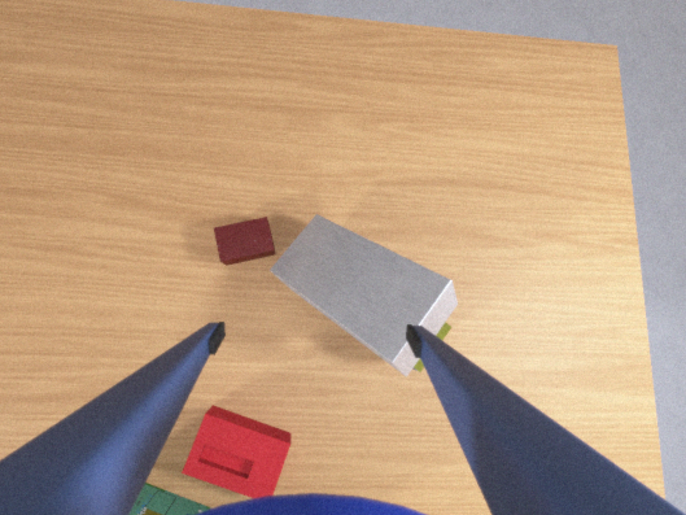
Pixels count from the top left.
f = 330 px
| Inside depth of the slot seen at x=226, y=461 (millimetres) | 8 |
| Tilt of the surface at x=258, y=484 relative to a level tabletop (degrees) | 0 |
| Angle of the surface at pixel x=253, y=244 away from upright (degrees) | 90 |
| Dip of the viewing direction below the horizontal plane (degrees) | 78 |
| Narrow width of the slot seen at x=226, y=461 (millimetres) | 16 |
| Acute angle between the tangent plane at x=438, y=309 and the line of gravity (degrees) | 38 |
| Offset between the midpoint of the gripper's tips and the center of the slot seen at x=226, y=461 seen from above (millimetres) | 153 |
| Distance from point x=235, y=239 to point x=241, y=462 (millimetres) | 220 |
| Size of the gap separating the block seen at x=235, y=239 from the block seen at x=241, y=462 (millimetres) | 148 |
